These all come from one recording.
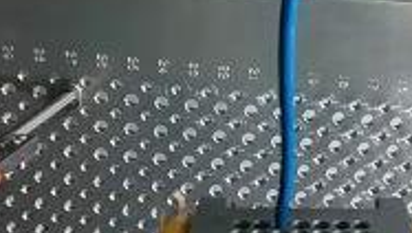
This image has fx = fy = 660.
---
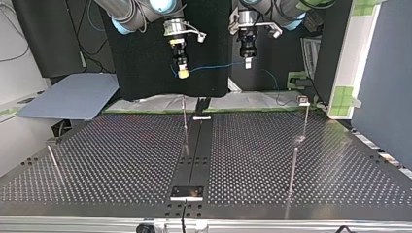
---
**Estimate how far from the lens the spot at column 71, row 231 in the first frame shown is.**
approximately 0.487 m

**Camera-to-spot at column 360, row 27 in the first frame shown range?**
approximately 0.423 m

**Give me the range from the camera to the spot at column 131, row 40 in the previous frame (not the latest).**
approximately 0.443 m

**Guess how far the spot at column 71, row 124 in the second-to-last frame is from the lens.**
approximately 0.466 m

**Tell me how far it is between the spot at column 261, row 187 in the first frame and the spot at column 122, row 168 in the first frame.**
approximately 0.097 m

